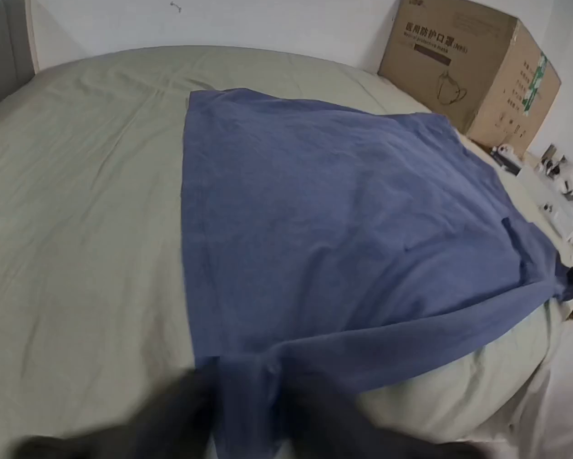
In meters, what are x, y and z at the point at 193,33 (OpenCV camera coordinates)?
(-0.323, -0.762, 0.770)

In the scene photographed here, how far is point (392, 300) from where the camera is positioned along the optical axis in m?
0.185

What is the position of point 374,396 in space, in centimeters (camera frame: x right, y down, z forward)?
(6.2, 10.7, 14.2)

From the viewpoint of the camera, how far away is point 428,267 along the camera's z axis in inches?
8.59

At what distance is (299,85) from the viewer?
536mm

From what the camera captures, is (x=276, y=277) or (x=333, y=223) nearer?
(x=276, y=277)

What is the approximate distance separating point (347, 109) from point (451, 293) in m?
0.395

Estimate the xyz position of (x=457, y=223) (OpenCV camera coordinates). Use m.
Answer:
(0.218, -0.011, 0.287)

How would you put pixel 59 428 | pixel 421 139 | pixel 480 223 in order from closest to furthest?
pixel 59 428 < pixel 480 223 < pixel 421 139

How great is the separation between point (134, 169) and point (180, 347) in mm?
191

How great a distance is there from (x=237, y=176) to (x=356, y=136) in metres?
0.231

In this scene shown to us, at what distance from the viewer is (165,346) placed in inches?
5.14

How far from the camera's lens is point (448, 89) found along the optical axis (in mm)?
751

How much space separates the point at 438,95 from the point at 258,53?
0.675 meters

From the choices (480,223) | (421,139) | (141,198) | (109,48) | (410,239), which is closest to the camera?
(141,198)

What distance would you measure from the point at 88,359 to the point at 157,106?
367 millimetres

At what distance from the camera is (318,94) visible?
1.687 feet

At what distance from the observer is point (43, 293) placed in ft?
0.405

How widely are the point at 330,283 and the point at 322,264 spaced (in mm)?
17

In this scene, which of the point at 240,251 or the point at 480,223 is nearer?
the point at 240,251

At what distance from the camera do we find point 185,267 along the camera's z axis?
0.172m

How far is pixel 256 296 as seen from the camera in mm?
169

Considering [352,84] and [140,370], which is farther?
[352,84]
